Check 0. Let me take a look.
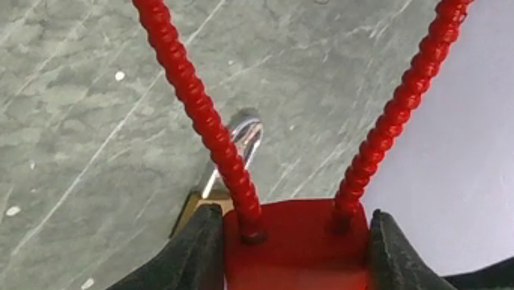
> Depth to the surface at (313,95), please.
58.2 centimetres.
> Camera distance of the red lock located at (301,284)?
13.8 centimetres.
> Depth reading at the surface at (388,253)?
11.2 centimetres.
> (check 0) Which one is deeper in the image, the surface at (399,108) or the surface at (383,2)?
The surface at (383,2).
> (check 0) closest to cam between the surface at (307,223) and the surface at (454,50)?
The surface at (307,223).
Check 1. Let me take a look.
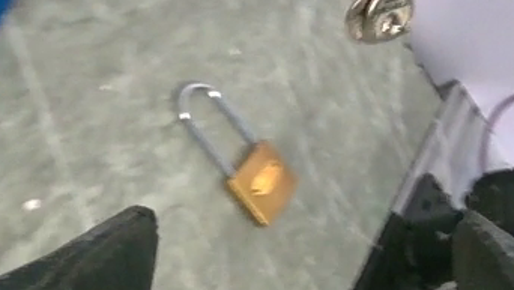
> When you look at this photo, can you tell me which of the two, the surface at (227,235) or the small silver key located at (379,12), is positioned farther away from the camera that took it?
The surface at (227,235).
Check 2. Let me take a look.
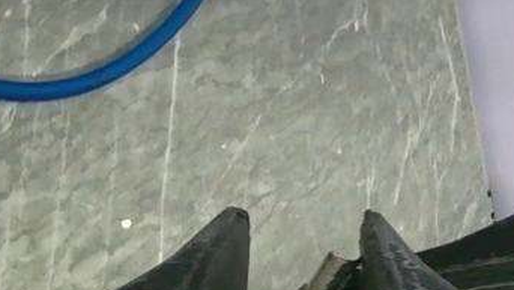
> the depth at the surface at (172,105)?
46.5 centimetres.
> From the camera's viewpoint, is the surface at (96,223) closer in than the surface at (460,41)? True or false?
True.
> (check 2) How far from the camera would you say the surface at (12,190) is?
38.8 centimetres.
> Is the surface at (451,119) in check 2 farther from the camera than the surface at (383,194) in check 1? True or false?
True.
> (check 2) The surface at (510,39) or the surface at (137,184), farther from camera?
The surface at (510,39).
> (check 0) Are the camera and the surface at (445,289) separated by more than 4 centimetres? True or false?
True.
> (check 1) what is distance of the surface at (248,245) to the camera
48.3 centimetres.
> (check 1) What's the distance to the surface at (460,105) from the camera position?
80.0 centimetres.
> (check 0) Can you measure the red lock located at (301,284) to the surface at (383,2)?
50.2 centimetres.
